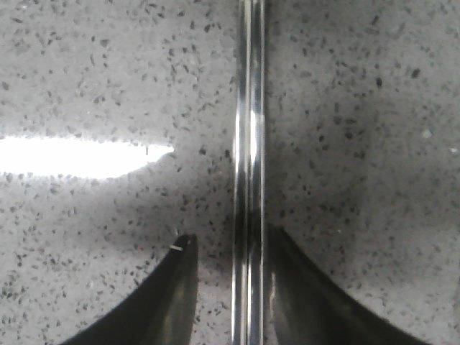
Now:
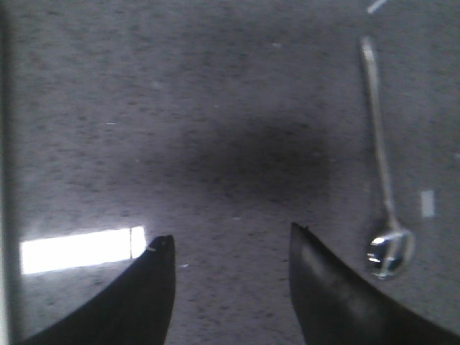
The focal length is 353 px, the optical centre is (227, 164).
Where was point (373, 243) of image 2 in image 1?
out of view
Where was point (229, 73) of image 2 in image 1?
out of view
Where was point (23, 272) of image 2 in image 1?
out of view
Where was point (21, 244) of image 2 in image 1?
out of view
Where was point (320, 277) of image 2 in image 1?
on the gripper
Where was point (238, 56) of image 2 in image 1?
out of view
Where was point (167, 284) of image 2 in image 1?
on the gripper
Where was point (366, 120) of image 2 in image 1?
out of view
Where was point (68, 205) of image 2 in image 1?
out of view
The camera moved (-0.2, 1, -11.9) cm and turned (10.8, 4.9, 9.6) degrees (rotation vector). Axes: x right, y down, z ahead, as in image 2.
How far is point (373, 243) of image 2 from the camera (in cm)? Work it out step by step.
Match in image 1: out of view, so can't triangulate
Depth by eye: about 26.5 cm
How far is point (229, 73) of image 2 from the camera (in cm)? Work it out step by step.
Match in image 1: out of view, so can't triangulate
Depth by eye: about 24.5 cm
